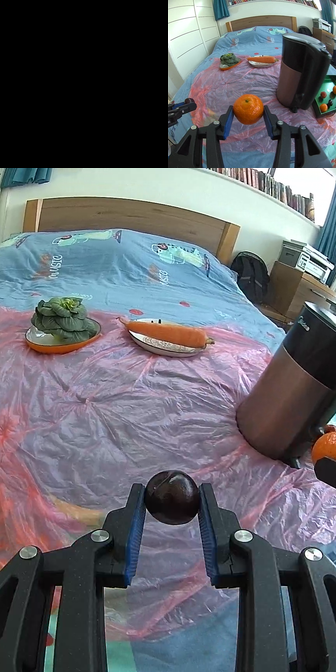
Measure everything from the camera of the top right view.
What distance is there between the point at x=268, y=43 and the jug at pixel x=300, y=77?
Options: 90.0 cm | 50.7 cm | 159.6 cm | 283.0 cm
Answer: 90.0 cm
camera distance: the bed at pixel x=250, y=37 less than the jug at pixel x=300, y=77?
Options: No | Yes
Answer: No
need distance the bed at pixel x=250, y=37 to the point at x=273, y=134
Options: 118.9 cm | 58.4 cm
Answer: 118.9 cm
